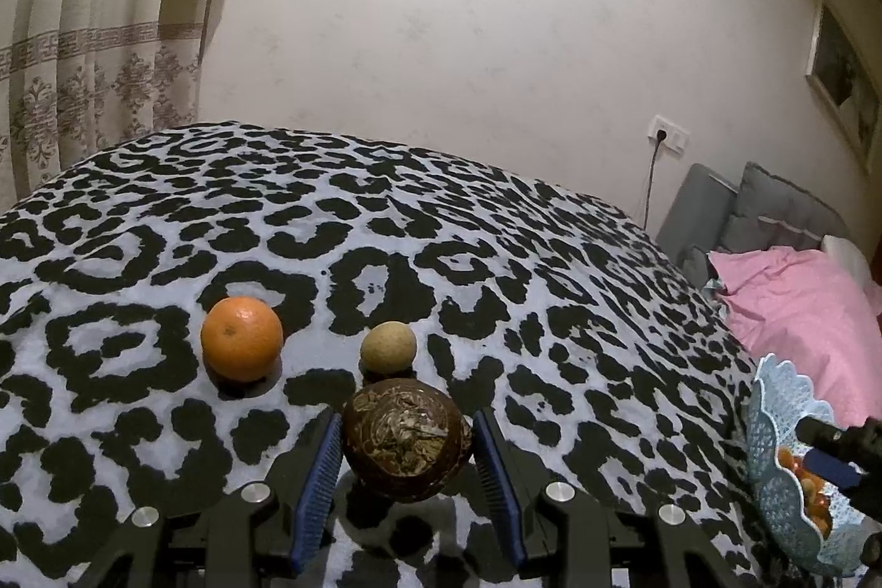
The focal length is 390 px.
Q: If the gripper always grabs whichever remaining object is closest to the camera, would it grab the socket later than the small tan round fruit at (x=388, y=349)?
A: Yes.
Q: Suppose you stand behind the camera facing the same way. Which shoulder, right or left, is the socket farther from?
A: Left.
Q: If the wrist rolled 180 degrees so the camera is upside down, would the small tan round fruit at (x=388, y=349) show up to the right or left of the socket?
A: Right.
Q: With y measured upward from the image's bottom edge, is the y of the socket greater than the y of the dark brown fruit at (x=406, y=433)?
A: Yes.
